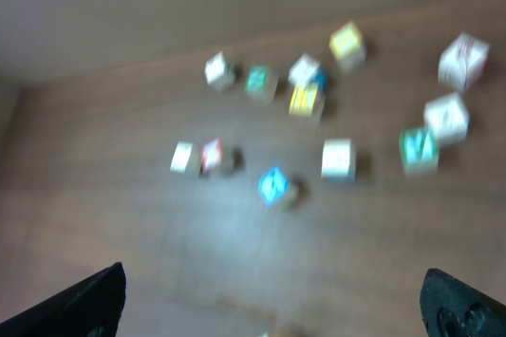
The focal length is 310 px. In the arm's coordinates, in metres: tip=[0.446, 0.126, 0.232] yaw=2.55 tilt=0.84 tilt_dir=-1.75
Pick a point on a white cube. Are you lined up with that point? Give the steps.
White cube: pixel (462, 62)
Going straight down, the gripper lands at: (375, 277)
Offset right in the picture ≈ 0.105 m
Offset up in the picture ≈ 0.197 m
Picture right, in the arm's axes = (cos(yaw), sin(yaw)) = (cos(2.55), sin(2.55)) = (-0.830, 0.558)
Picture up, in the arm's axes = (-sin(yaw), cos(yaw)) = (-0.558, -0.830)
Move = offset right × picture right + offset up × picture up = 0.105 × (-0.830, 0.558) + 0.197 × (-0.558, -0.830) = (-0.197, -0.105) m
Goal = tip + move = (0.446, 0.126) + (-0.197, -0.105) = (0.249, 0.021) m
Length of the move = √((-0.197)² + (-0.105)²) = 0.223 m
Lined up (within 0.02 m)? 0.223 ≥ 0.02, so no
